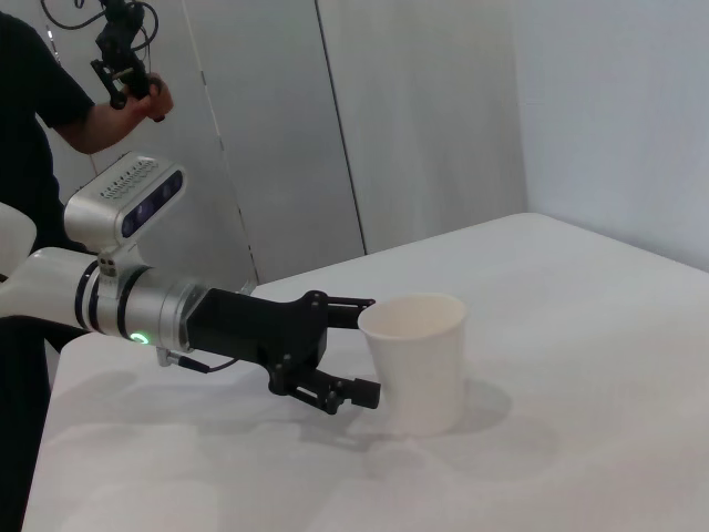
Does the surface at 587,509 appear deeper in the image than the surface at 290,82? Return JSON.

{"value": false}

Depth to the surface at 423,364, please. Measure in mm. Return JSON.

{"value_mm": 436}

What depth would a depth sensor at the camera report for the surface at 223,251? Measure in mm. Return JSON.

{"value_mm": 2112}

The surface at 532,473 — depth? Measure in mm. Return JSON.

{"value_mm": 414}

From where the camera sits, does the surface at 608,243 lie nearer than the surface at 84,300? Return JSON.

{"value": false}

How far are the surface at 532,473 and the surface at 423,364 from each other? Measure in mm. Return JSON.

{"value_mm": 93}

